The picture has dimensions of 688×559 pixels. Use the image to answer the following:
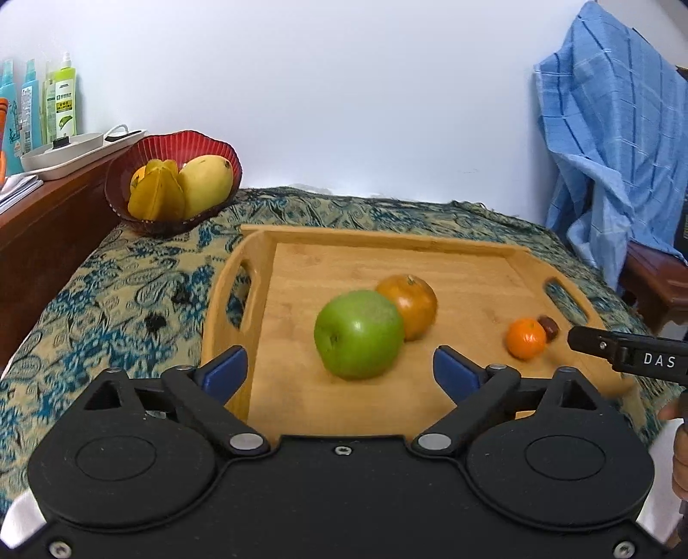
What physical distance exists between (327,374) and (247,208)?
0.288m

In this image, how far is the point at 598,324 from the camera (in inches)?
9.77

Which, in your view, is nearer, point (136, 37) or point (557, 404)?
point (557, 404)

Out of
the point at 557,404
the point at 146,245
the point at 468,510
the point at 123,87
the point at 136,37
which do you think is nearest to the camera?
the point at 468,510

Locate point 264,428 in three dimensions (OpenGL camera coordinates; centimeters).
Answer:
(-4.8, -9.6, -17.6)

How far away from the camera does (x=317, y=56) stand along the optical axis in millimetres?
530

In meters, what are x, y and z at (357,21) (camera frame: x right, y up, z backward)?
(0.031, 0.496, -0.495)

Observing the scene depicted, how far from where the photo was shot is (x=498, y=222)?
58.1 cm

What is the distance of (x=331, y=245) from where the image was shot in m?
0.371

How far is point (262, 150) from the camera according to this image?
2.031ft

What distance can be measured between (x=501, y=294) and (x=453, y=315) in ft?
0.272

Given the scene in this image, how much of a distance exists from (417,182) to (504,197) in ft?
0.803

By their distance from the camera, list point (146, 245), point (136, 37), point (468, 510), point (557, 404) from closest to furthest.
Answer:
point (468, 510) → point (557, 404) → point (146, 245) → point (136, 37)

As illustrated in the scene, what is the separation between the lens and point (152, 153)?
457mm

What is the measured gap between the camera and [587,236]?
1.918 ft

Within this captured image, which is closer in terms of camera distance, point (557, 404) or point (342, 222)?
point (557, 404)

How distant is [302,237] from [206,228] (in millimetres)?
128

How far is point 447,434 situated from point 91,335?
300 millimetres

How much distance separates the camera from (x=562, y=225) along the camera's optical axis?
0.700 m

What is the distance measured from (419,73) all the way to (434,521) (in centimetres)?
70.6

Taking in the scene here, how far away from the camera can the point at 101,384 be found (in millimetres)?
74

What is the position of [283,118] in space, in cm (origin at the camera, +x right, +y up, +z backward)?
(-11.9, 31.0, -59.0)

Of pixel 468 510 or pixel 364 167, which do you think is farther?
pixel 364 167
